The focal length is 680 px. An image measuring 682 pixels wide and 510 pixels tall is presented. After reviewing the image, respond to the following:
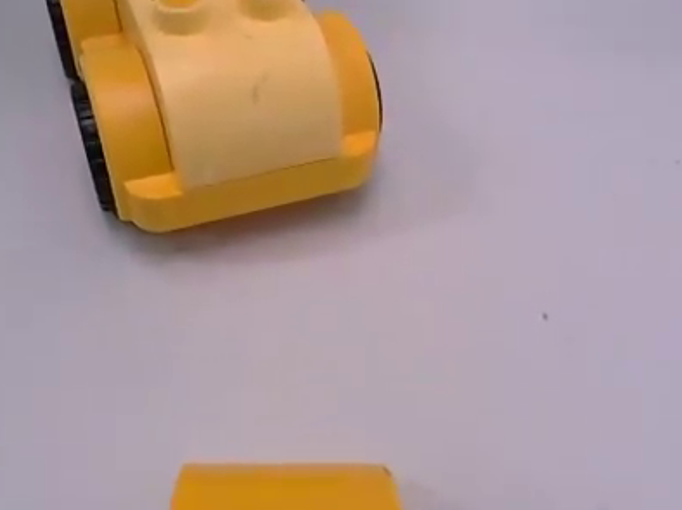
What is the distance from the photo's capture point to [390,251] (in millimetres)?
148

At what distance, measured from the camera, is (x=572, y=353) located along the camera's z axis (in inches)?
5.30

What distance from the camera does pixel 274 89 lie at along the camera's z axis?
12.5cm

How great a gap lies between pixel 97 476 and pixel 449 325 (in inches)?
2.83

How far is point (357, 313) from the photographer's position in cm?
13.6

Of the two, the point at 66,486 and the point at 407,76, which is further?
the point at 407,76

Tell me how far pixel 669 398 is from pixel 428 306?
1.87 inches

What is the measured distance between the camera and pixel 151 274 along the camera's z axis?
0.138 m

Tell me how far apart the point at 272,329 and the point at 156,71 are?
52mm

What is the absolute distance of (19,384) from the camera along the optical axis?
0.390 ft

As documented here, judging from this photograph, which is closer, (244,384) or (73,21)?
(244,384)

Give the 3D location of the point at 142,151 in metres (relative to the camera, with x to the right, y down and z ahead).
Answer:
(-0.037, -0.019, 0.124)

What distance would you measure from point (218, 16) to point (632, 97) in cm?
11.7

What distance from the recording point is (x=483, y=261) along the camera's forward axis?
5.83 inches

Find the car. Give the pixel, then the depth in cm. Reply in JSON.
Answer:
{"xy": [229, 73], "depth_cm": 12.3}

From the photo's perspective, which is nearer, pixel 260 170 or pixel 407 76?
pixel 260 170

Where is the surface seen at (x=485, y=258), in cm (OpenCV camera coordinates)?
(3.1, 0.1, 14.8)

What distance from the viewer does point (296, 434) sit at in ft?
0.387
